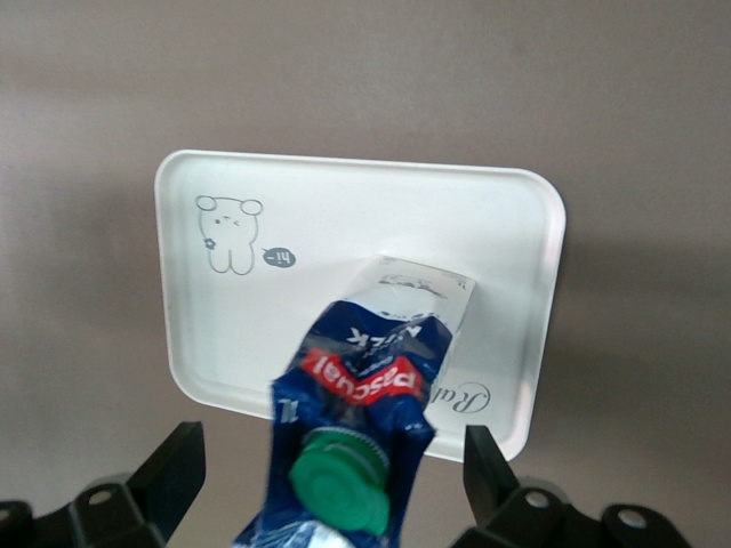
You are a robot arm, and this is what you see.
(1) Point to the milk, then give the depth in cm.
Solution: [371, 378], 16.2 cm
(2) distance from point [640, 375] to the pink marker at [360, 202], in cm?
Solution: Not found
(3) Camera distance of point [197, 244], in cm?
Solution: 37.5 cm
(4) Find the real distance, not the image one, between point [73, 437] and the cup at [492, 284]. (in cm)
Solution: Not in frame
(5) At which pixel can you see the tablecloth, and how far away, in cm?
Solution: Can't see any tablecloth
